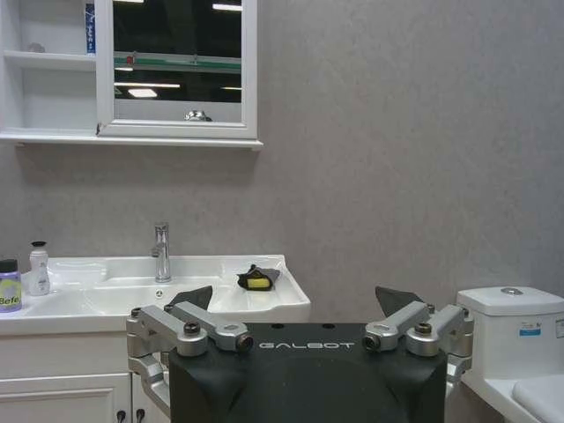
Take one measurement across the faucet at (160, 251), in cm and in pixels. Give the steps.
True size: about 19.0 cm
Edge pixels: (159, 223), (162, 282)
Size in the image = sqrt((162 - 159)^2 + (282 - 223)^2) = 59 px
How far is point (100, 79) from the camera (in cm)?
100.0
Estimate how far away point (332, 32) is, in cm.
117.6
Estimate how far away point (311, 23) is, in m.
1.16
